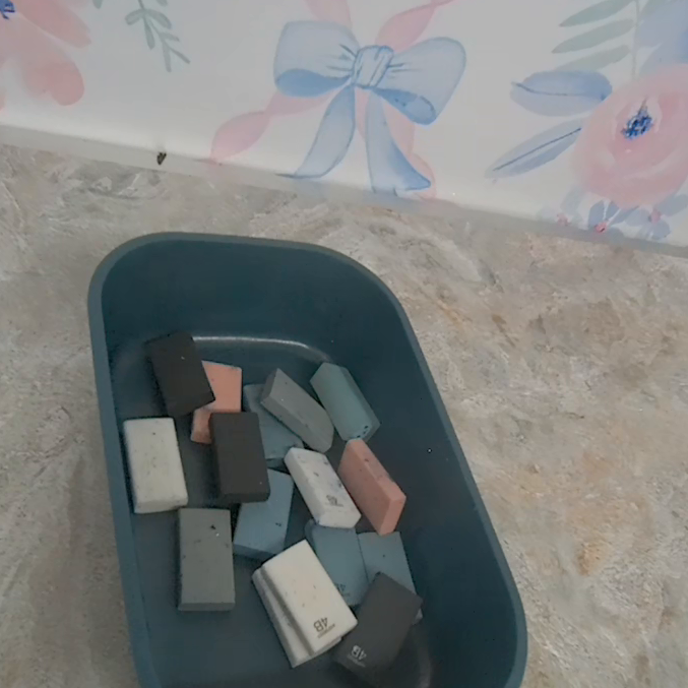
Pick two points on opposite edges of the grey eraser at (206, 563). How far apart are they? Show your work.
Actual size: about 4.5 cm
Opposite edges: (205, 508), (207, 611)
Size in the image = sqrt((207 - 205)^2 + (611 - 508)^2) = 103 px
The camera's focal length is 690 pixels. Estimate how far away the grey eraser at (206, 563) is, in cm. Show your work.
Distance = focal length * actual size / size in the image = 690 * 4.5 / 103 = 30.1 cm
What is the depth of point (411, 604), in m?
0.325
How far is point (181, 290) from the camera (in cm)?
36.3
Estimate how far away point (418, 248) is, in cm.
52.1
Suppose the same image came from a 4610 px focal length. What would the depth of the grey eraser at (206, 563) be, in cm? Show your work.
Distance = focal length * actual size / size in the image = 4610 * 4.5 / 103 = 201.4 cm
